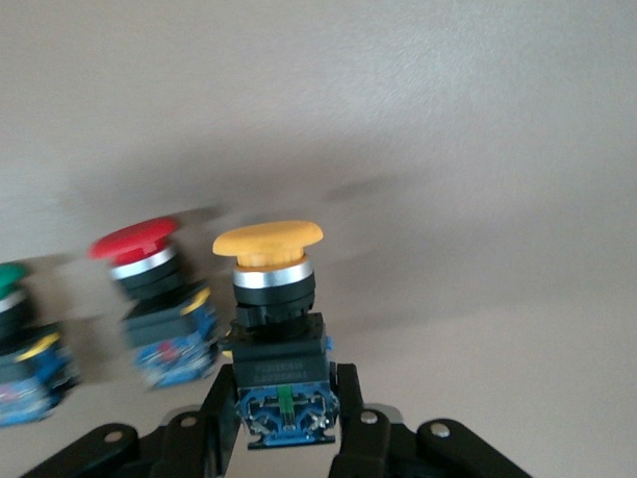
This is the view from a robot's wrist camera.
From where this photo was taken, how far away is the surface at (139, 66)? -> 18.5 cm
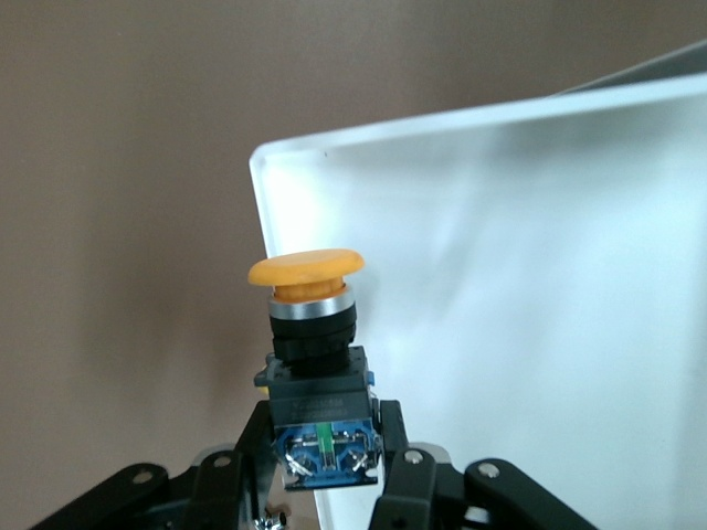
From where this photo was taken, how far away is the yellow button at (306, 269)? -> 13.8 cm
